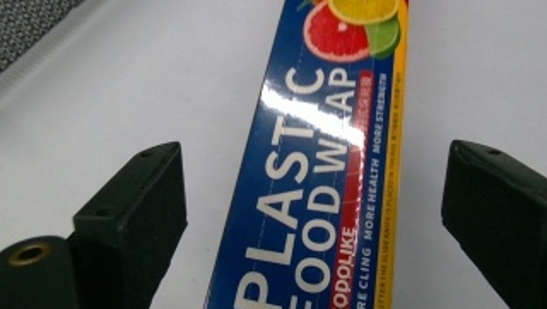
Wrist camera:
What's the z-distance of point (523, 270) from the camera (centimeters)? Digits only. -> 7.1
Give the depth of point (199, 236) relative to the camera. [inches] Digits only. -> 7.0
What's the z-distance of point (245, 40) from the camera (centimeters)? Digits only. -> 22.4
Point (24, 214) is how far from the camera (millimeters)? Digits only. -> 189
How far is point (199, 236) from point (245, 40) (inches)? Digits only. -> 4.7
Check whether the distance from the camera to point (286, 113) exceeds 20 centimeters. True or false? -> false
